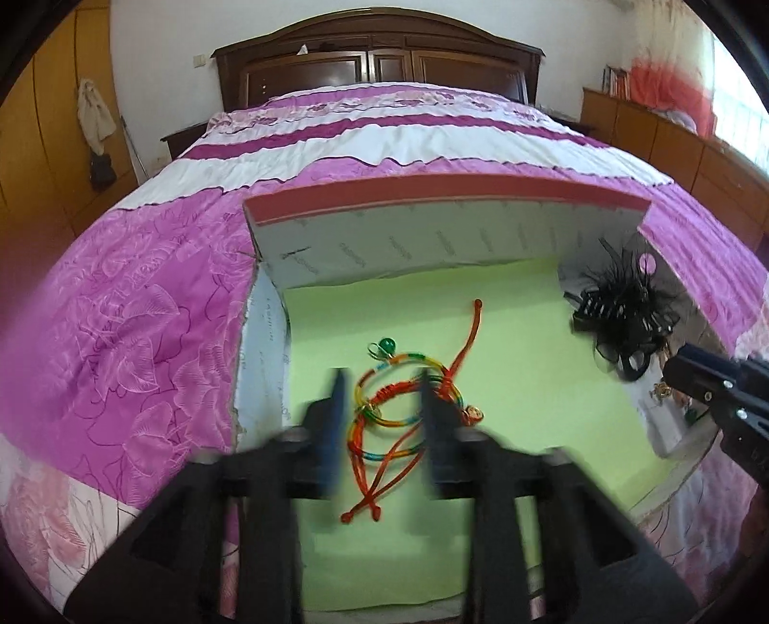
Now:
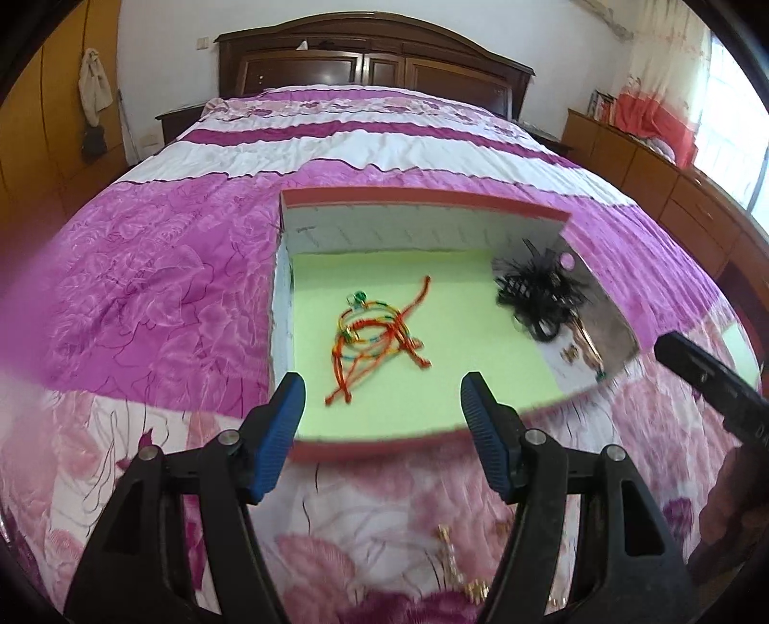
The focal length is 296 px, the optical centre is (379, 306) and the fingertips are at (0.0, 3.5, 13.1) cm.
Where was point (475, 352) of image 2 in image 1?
[554, 412]
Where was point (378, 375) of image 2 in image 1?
[420, 476]
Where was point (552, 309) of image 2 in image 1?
[644, 335]
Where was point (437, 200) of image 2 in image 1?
[477, 192]
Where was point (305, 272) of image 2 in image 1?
[305, 314]
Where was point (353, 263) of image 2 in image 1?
[371, 294]
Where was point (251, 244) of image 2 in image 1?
[238, 273]
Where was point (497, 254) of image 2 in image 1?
[564, 259]
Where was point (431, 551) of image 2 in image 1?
out of view
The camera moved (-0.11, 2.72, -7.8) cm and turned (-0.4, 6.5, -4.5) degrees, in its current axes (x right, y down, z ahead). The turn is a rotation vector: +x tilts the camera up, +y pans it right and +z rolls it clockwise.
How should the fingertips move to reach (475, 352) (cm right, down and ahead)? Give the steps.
Same point in image 1: (554, 412)
Lens distortion: too large to triangulate
Depth by eye ~ 21.8 cm
Right of the camera ~ 7.4 cm
Down from the camera ~ 3.5 cm
Offset = (right, down, depth) - fingertips = (7.4, 3.5, 21.8) - (0.0, 3.5, 13.1) = (7.4, 0.0, 8.7) cm
Between the fingers? no
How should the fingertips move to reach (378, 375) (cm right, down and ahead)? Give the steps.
Same point in image 1: (420, 476)
Lens distortion: too large to triangulate
Depth by eye ~ 19.6 cm
Right of the camera = (x - centre x) * depth / focal length = (378 - 379) * 19.6 / 296 = -0.1 cm
Down from the camera = (y - centre y) * depth / focal length = (375 - 306) * 19.6 / 296 = 4.6 cm
Offset = (right, down, depth) - fingertips = (-0.1, 4.6, 19.6) - (0.0, 3.5, 13.1) = (-0.1, 1.1, 6.5) cm
Between the fingers? no
